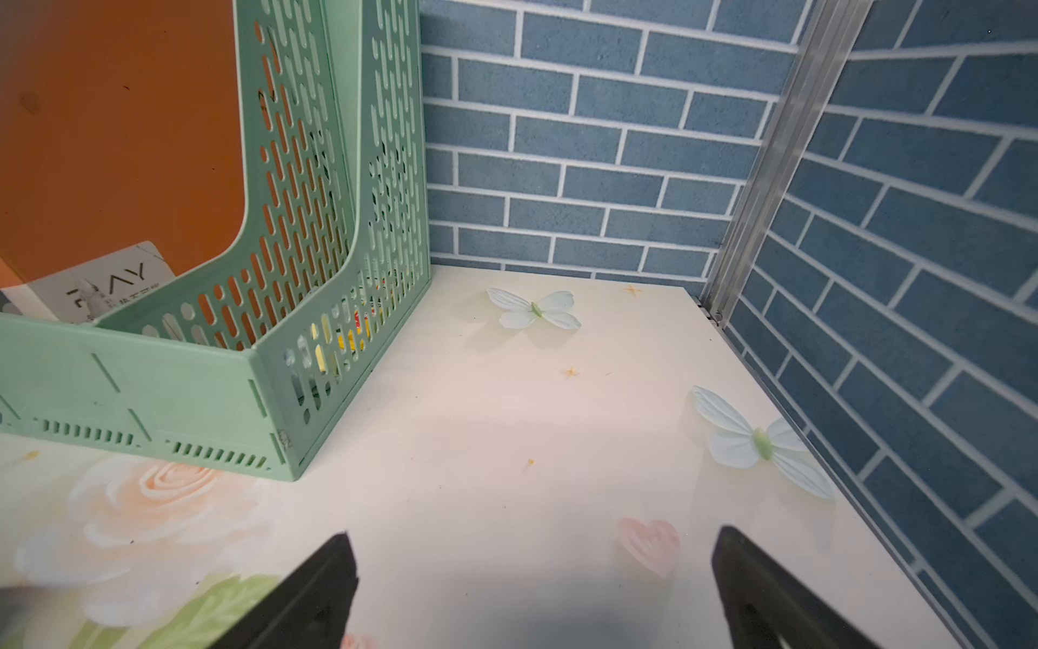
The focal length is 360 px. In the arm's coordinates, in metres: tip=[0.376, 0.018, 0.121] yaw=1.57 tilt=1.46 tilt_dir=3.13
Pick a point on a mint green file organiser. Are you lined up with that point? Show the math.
Mint green file organiser: pixel (221, 372)
Going straight down, the gripper lands: below the picture
Offset right in the picture ~ -0.149 m
Offset up in the picture ~ 0.090 m
Picture right, in the arm's axes = (cos(yaw), sin(yaw)) = (cos(1.57), sin(1.57)) = (0.001, 1.000)
Picture up, in the arm's axes = (-sin(yaw), cos(yaw)) = (-1.000, 0.001)
Move = offset right * picture right + offset up * picture up = -0.149 * (0.001, 1.000) + 0.090 * (-1.000, 0.001) = (-0.090, -0.149) m
Goal = tip + move = (0.376, 0.018) + (-0.090, -0.149) = (0.286, -0.131) m
Distance to move = sqrt((-0.090)**2 + (-0.149)**2) = 0.174 m
Lined up (within 0.02 m)? 0.174 >= 0.02, so no
